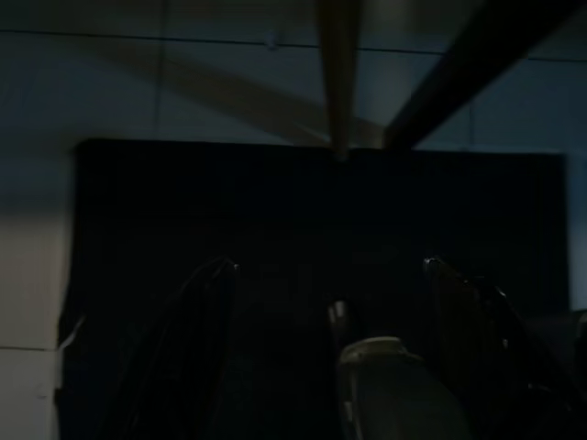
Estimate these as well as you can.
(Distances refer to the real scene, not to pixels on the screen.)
range the point at (42,344) to the point at (571,310)	92 cm
camera-to-point at (174,129) distance	67 cm
estimated 3D distance, the point at (54,298) to the point at (25,358)	11 cm
distance the point at (341,34) to the point at (351,62)	6 cm
farther object (the point at (54,298) | the point at (341,34))	the point at (54,298)
the point at (25,358) depth from viewpoint	61 cm
the point at (571,310) depth estimate	66 cm
camera range to the point at (42,344)	61 cm
